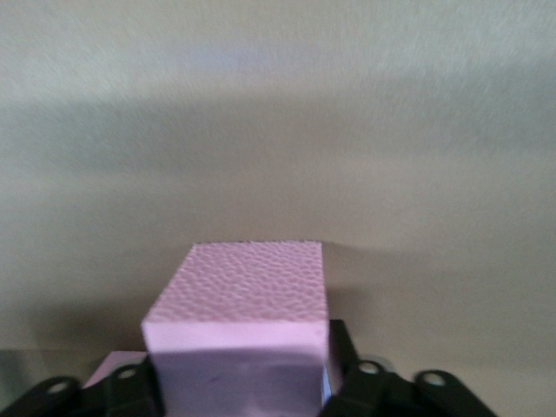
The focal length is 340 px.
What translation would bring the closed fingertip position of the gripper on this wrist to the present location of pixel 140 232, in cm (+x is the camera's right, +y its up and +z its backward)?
(-5.8, 4.9, 0.0)

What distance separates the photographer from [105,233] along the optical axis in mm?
166

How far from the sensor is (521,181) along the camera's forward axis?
0.141m

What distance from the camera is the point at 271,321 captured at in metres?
0.109

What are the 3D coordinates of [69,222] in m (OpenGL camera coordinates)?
(-0.104, -0.006, -0.166)

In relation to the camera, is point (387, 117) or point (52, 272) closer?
point (387, 117)

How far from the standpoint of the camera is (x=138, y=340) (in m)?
0.187

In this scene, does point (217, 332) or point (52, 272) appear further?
point (52, 272)

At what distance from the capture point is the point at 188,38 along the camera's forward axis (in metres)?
0.134

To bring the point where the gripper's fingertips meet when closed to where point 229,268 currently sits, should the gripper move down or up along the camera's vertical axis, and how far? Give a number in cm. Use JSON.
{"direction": "up", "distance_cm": 3.5}

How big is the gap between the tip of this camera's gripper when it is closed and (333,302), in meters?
0.040

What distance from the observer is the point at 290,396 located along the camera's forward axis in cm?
11.9

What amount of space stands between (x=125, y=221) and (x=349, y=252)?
109 mm

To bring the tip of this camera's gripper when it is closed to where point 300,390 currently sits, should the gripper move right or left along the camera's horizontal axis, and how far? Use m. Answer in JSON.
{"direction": "right", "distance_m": 0.018}

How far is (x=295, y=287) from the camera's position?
0.413 feet

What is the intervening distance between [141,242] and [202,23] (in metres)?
0.104

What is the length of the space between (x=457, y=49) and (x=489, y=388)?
171 mm

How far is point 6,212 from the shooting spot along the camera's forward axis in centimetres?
16.7

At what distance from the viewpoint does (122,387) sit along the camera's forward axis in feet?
0.336

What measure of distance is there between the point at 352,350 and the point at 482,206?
8.4 cm

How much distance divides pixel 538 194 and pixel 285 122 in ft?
0.367

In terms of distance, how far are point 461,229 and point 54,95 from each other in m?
0.189

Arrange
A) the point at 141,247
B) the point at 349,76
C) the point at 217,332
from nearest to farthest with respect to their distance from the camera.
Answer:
the point at 217,332 → the point at 349,76 → the point at 141,247

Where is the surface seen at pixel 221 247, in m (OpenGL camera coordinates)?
(-0.028, -0.018, -0.159)

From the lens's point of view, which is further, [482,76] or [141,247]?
[141,247]

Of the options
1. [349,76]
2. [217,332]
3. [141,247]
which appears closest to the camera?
[217,332]

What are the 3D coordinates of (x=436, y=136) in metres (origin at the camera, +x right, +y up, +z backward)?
(0.064, 0.030, -0.138)
